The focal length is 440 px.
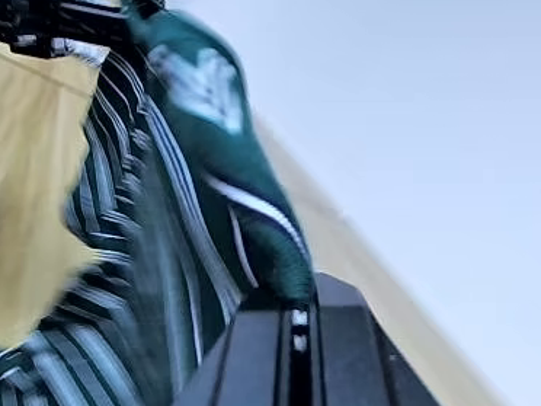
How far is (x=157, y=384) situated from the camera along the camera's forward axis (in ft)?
0.52

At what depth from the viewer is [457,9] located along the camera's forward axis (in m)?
0.90

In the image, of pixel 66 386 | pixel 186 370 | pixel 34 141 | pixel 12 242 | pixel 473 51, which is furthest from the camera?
pixel 473 51

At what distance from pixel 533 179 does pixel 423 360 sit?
0.37m

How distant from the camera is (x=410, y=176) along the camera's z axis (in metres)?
0.92

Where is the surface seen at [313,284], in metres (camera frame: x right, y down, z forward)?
(0.009, 0.017, 0.092)

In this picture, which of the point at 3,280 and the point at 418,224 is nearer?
the point at 3,280

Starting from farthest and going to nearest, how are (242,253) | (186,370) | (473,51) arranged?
(473,51) > (186,370) > (242,253)

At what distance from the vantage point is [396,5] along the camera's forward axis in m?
1.03

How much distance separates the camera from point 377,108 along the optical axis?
102.5 cm

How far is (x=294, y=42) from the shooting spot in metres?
1.31

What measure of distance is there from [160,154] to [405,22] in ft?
3.30

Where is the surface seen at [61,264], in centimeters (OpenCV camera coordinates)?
(-20.4, 6.1, 45.7)

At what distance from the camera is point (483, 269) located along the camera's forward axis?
0.77 meters

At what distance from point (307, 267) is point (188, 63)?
74mm

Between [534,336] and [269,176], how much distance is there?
0.74m

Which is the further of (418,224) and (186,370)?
(418,224)

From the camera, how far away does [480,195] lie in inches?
31.38

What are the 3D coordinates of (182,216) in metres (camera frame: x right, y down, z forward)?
(-0.027, 0.004, 0.141)

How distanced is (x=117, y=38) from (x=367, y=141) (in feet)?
2.46

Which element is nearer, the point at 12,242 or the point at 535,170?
the point at 12,242

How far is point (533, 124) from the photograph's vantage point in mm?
747

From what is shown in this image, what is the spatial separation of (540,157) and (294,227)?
77.9 centimetres
